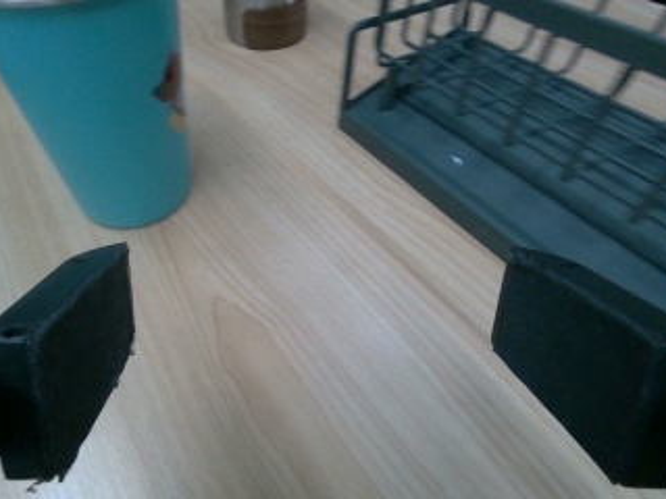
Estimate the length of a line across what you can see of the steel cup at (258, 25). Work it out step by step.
Physical size ≈ 6.3 cm
Endpoints: (225, 25), (306, 25)
Apparent size = 306 - 225 = 81 px
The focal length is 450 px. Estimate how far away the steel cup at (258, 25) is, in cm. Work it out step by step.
Distance = focal length · physical size / apparent size = 450 · 6.3 / 81 = 35.0 cm
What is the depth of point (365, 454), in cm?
15.2
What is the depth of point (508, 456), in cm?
15.1
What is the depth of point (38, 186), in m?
0.25
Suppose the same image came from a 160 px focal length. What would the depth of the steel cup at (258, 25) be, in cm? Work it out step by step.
Distance = focal length · physical size / apparent size = 160 · 6.3 / 81 = 12.4 cm
